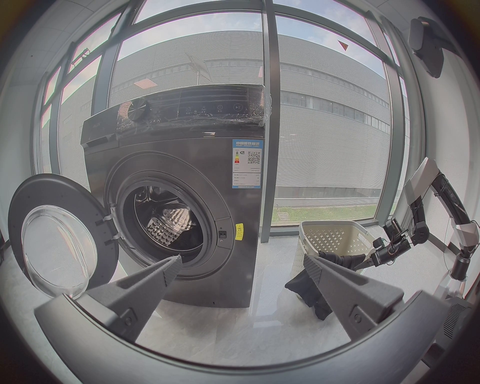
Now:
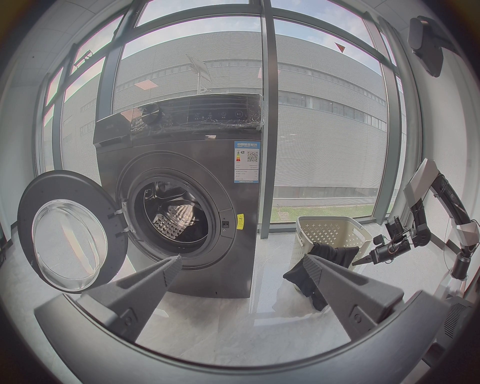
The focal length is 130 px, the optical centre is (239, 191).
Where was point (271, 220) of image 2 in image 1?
[272, 223]
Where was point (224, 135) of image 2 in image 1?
[222, 132]
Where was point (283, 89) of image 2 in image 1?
[284, 89]
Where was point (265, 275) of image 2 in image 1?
[265, 282]
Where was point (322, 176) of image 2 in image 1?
[325, 178]
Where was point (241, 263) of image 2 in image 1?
[240, 274]
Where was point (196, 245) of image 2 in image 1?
[191, 254]
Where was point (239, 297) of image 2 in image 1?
[238, 307]
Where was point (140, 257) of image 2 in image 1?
[132, 265]
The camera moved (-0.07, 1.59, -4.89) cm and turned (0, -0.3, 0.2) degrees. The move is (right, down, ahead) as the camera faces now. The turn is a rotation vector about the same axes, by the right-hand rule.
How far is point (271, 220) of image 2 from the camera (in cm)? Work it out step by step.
Same point in image 1: (272, 223)
Lens distortion: small
With the camera's turn undone = (272, 223) rotated by (0, 0.3, -0.2) degrees = (273, 223)
Disparity in y = 223 - 220 = 3 px, too small to triangulate
Depth by eye ≈ 113.1 cm
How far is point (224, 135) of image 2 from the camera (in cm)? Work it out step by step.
Same point in image 1: (222, 132)
Lens distortion: small
With the camera's turn undone = (222, 132) rotated by (0, 0.3, -0.2) degrees = (222, 132)
Disparity in y = 132 - 135 = -3 px, too small to triangulate
Depth by eye ≈ 31.1 cm
